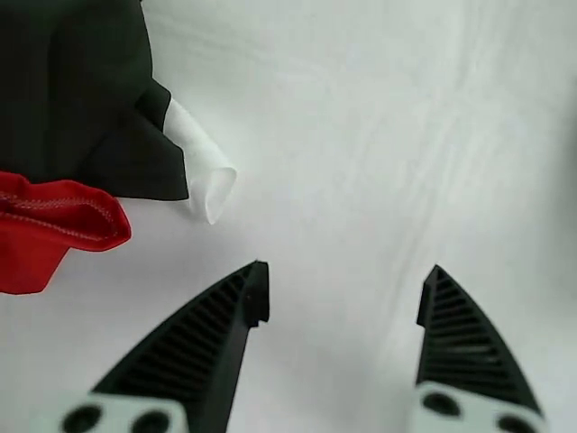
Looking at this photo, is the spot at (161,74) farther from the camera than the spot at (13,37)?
Yes
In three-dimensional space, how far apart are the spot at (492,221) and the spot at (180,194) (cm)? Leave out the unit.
16.7
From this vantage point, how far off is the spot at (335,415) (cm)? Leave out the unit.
26.8
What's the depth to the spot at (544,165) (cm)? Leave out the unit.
21.2
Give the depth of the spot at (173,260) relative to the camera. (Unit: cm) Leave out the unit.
24.5
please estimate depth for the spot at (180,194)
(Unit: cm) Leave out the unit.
20.3
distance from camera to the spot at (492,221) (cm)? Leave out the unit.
22.3
